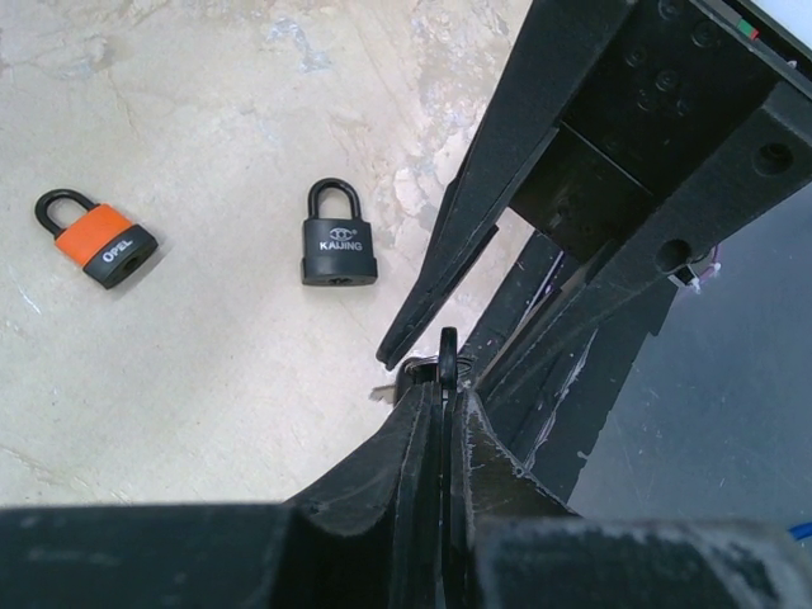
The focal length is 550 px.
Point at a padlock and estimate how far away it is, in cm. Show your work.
Pixel: (102, 241)
Edge pixels: (50, 192), (136, 269)
Size in the image = sqrt((136 - 50)^2 + (269 - 192)^2) = 115 px
Physical size ≈ 7.7 cm
Depth = focal length * physical size / size in the image = 550 * 7.7 / 115 = 36.8 cm
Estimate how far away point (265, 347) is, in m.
0.41
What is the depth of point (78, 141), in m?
0.39
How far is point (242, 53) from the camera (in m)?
0.45
